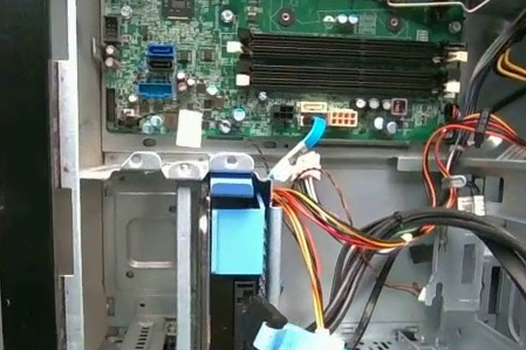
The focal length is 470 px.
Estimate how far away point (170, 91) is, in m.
0.310
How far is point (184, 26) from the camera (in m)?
0.310
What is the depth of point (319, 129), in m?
0.283
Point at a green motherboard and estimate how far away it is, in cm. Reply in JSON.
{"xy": [258, 26], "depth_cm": 31.4}
